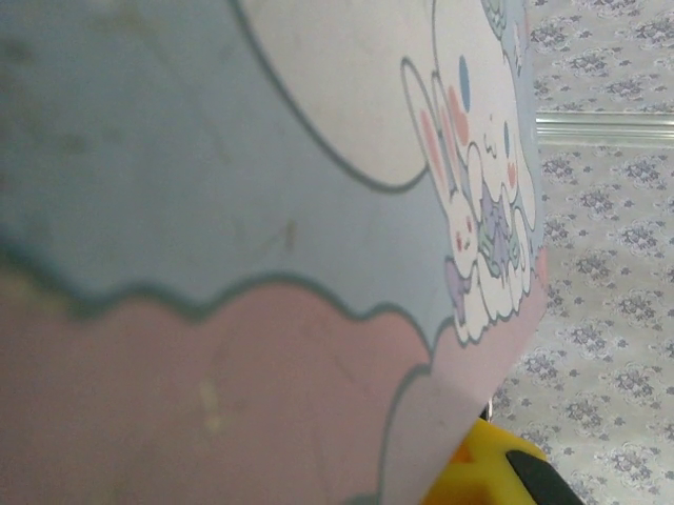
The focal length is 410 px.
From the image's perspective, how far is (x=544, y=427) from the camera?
643 millimetres

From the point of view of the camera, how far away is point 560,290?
68.1 centimetres

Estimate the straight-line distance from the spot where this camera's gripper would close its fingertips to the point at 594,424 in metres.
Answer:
0.695

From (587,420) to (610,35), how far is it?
55.6cm

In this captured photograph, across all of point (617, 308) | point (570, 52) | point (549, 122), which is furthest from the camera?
point (549, 122)

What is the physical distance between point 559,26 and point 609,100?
19.5 cm

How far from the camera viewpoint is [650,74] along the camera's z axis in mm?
599

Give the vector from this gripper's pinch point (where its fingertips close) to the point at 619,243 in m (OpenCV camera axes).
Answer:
(0.455, -0.051, 0.580)

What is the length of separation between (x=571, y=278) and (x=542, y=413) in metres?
0.224

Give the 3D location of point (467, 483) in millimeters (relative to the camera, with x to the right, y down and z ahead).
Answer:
(17, 32, 57)

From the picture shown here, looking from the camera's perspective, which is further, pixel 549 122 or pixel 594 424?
pixel 549 122

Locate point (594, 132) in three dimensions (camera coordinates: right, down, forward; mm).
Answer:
(438, -210, 710)

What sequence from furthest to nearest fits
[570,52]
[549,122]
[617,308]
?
[549,122], [617,308], [570,52]

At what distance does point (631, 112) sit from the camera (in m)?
0.685

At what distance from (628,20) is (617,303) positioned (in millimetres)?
407

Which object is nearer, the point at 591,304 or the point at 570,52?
the point at 570,52

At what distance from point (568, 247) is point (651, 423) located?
287 millimetres

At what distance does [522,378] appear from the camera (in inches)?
26.22

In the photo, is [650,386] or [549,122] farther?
[549,122]

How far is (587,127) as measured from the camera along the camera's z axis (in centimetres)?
71.3

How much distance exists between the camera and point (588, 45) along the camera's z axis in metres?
0.569

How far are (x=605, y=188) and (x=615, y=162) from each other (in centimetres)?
5.1

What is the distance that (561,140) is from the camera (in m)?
0.734

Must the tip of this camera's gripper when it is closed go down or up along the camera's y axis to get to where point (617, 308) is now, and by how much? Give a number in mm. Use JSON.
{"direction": "down", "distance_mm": 54}

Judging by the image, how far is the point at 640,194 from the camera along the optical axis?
0.682 metres

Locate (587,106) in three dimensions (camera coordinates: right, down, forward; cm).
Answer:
(41.6, -24.9, 69.5)
